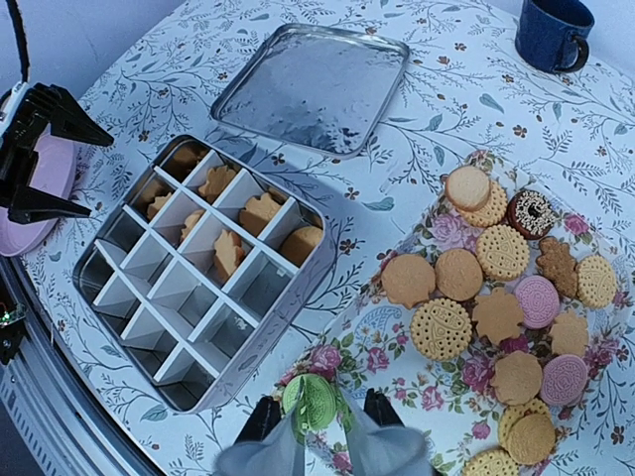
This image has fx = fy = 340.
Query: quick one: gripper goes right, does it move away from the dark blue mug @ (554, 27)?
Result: No.
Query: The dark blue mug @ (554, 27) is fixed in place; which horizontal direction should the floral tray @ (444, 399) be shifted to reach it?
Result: Right.
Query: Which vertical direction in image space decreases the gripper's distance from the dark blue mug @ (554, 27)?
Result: Up.
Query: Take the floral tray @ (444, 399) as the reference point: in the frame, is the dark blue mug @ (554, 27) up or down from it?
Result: Up.
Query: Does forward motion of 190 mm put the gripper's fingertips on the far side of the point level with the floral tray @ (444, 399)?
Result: Yes.
